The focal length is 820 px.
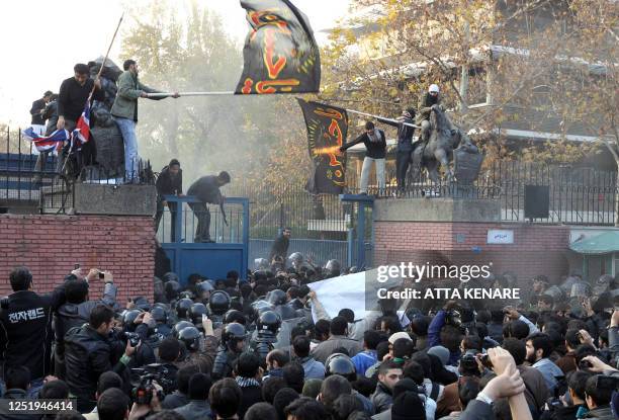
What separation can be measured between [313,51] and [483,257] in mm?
6745

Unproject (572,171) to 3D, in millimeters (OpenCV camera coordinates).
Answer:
(8439, -1231, 26406)

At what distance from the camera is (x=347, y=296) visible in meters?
10.8

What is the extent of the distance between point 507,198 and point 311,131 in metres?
4.74

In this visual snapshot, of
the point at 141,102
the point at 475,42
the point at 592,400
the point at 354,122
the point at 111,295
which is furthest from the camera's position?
the point at 141,102

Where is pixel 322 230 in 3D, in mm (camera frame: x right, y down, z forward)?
(402, 644, 26234)

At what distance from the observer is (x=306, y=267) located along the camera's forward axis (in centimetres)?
1659

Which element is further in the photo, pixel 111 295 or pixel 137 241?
pixel 137 241

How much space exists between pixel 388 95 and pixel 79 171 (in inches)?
645

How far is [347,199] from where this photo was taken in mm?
19219

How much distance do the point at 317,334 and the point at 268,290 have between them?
410 cm

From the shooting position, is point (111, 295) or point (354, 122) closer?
point (111, 295)

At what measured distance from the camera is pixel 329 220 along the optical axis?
89.2ft

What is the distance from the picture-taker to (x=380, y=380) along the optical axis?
6.01m

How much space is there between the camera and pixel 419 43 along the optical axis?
25609 mm

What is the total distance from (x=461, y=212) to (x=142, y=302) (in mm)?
8367

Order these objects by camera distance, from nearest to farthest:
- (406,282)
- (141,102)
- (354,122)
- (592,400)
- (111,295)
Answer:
1. (592,400)
2. (111,295)
3. (406,282)
4. (354,122)
5. (141,102)

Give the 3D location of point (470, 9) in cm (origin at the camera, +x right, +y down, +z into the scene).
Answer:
(497, -617, 2539)

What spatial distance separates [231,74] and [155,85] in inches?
184

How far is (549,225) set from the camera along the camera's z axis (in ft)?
64.7

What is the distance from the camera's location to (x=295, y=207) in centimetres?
2398

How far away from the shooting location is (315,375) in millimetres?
6859
